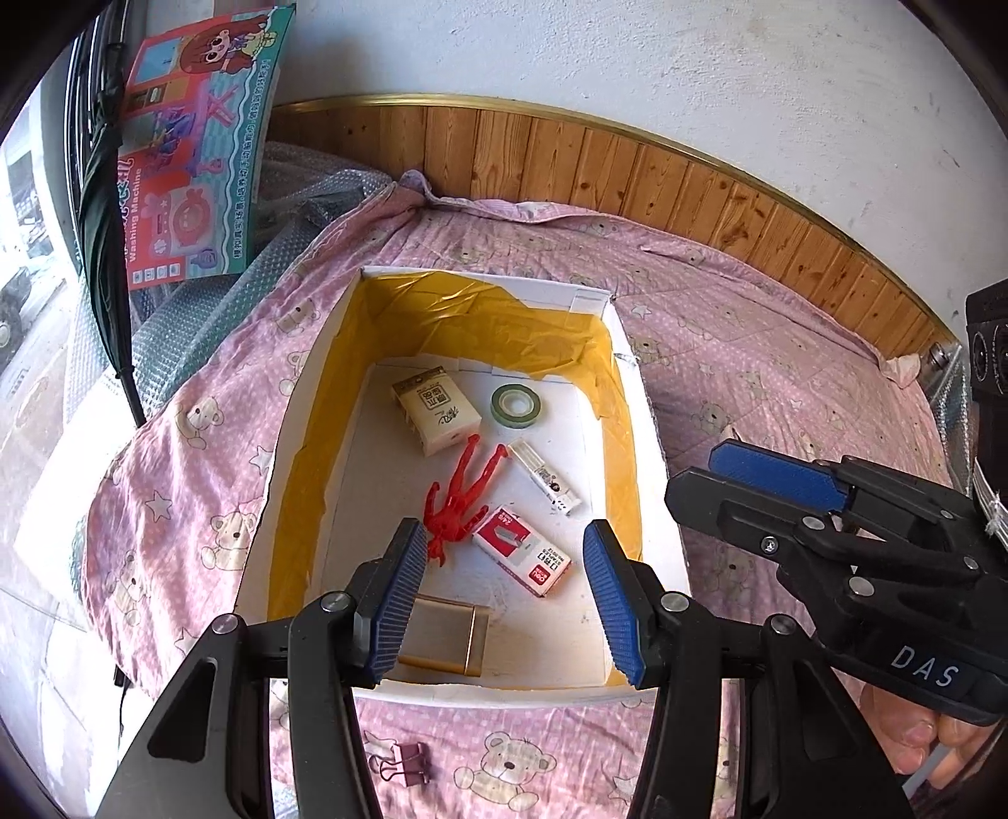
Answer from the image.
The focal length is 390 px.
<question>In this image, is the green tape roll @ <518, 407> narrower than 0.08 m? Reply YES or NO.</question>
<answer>YES</answer>
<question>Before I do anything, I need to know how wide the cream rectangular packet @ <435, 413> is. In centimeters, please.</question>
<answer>approximately 5.6 cm</answer>
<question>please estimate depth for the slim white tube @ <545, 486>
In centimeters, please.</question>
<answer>approximately 32.8 cm</answer>
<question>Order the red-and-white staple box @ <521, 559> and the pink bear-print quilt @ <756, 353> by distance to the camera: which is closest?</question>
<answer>the red-and-white staple box</answer>
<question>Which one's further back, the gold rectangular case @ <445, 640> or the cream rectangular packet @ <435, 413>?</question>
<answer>the cream rectangular packet</answer>
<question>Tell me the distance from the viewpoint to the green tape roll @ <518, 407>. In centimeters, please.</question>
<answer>approximately 37.7 cm</answer>
